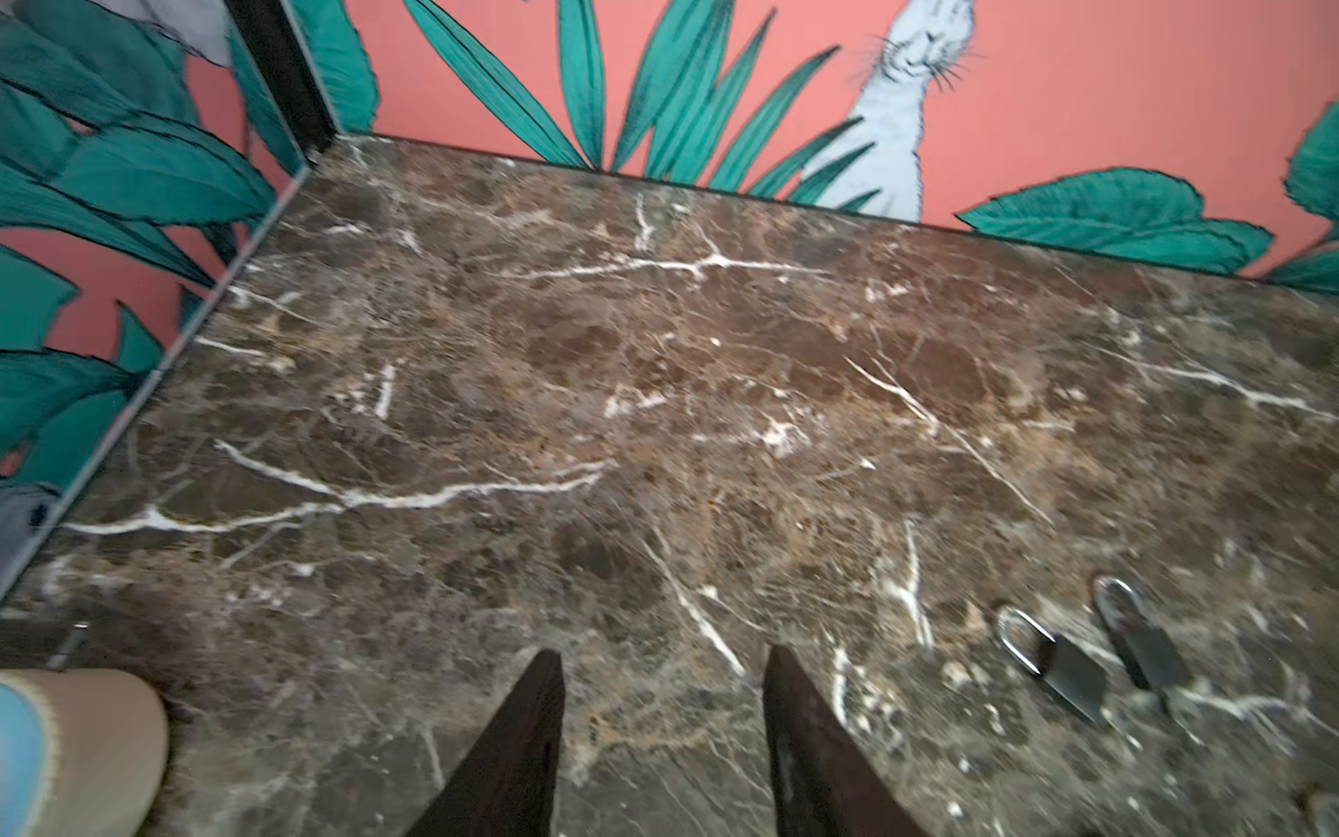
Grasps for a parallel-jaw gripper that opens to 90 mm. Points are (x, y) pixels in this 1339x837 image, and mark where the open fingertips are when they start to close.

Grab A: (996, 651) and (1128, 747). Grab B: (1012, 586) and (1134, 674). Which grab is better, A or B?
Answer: A

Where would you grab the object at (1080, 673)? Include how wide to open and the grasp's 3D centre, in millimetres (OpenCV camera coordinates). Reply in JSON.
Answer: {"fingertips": [[1039, 711], [1065, 627]], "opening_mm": 54, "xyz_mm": [229, 142, 271]}

